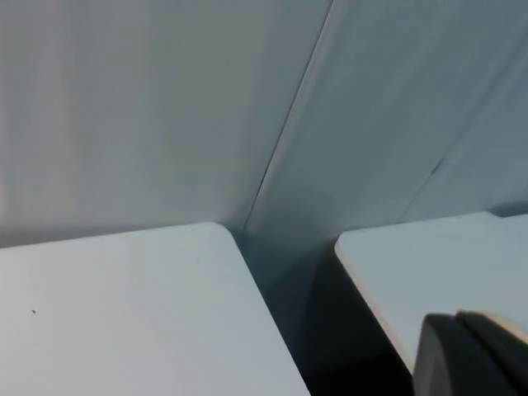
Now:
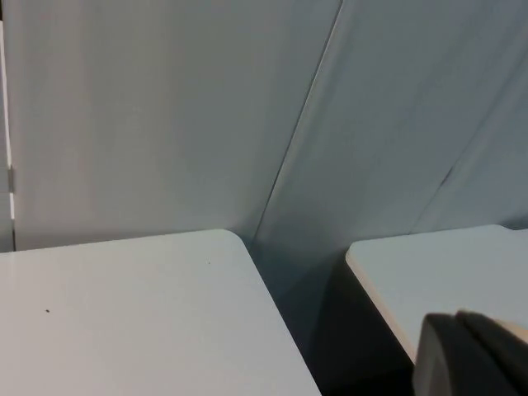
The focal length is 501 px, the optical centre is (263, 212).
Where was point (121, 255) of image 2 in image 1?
[107, 251]
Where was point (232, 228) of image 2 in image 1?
[221, 221]
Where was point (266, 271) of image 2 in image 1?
[254, 262]
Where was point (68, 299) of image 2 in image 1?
[52, 300]
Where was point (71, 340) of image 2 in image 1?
[57, 342]
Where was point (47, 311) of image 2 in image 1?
[33, 311]
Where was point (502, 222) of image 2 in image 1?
[490, 209]
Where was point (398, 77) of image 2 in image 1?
[391, 69]
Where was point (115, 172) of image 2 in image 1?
[99, 169]
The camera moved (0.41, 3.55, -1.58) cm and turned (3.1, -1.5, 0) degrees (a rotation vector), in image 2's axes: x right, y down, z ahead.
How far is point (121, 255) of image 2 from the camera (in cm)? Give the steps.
Same point in image 1: (107, 251)
Lens distortion: small
Without the rotation = (107, 251) rotated by (-3.1, 1.5, 0) degrees = (120, 278)
Shift in y = 278 − 255 = 23 px
Pixels from centre = 278 − 212 = 66 px
Depth = (focal length × move down − pixels from centre × move ahead) / shift = (501 × 3.55 − 66 × (-1.58)) / 23 = (1778.55 − (-104.28)) / 23 = 1882.83 / 23 = 81.9 cm
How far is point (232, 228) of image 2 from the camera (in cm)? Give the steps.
Same point in image 1: (221, 221)
Lens distortion: small
Without the rotation = (221, 221) rotated by (-3.1, 1.5, 0) degrees = (234, 248)
Shift in y = 248 − 228 = 20 px
Pixels from centre = 248 − 212 = 36 px
Depth = (focal length × move down − pixels from centre × move ahead) / shift = (501 × 3.55 − 36 × (-1.58)) / 20 = (1778.55 − (-56.88)) / 20 = 1835.43 / 20 = 91.8 cm
